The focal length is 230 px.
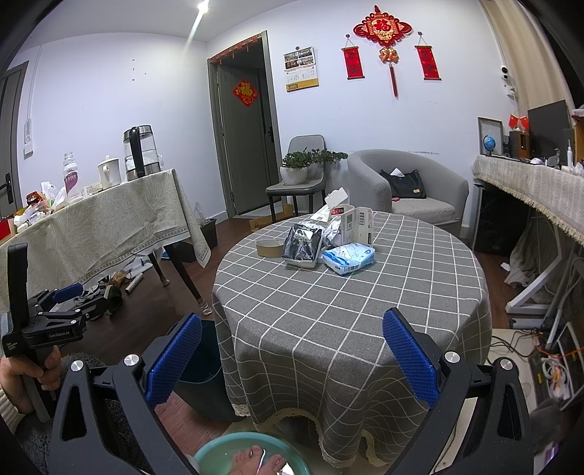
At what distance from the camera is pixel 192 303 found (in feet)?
3.827

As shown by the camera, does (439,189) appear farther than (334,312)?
Yes

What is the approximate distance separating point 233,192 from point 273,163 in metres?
0.756

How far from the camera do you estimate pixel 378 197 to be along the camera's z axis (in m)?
1.016

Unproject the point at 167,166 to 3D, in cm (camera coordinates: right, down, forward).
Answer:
(-123.3, -79.8, 188.8)

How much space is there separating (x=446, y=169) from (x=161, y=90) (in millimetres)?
2605

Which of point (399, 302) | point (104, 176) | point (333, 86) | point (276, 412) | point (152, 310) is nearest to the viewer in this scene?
point (399, 302)

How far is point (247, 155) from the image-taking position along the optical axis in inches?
105.91

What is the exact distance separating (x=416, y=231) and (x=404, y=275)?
0.194m

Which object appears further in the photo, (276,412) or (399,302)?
(276,412)

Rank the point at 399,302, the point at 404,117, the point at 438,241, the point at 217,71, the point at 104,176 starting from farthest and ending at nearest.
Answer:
the point at 217,71
the point at 404,117
the point at 104,176
the point at 438,241
the point at 399,302

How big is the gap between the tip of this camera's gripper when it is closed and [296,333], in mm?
117

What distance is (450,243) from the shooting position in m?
0.371

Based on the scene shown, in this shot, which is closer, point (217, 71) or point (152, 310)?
point (152, 310)

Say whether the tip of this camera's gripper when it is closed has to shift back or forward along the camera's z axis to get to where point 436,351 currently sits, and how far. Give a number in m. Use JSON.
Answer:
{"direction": "back", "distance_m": 0.059}

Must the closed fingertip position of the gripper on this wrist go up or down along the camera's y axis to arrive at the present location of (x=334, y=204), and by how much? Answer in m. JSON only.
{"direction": "up", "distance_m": 0.118}

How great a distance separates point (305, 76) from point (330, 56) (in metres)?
0.306

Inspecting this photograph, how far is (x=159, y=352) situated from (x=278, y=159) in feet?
7.221

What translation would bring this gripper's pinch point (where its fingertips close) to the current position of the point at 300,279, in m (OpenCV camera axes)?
(0.012, 0.013, 0.205)

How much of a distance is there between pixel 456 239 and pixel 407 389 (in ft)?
1.120

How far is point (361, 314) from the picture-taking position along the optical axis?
247 mm

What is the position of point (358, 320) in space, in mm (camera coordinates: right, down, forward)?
(76, 84, 237)

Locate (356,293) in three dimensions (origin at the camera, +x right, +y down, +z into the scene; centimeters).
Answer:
(8.6, 6.2, 28.4)

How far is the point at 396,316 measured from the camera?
0.099 m

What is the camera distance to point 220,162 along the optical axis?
247.6cm

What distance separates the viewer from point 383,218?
537 millimetres

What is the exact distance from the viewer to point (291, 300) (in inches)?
11.40
